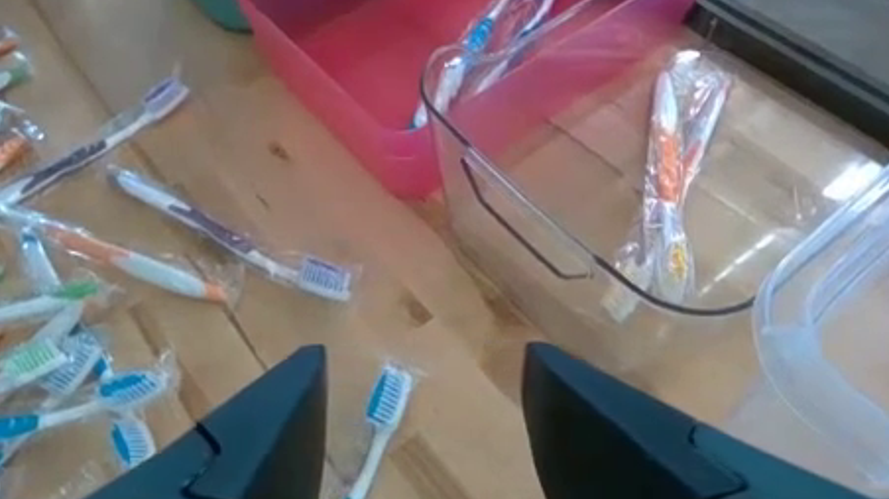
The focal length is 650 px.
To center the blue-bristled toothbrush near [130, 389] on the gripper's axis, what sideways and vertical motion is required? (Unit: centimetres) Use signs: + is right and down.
[-12.7, 10.3]
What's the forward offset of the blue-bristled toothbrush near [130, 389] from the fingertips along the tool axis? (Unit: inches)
6.5
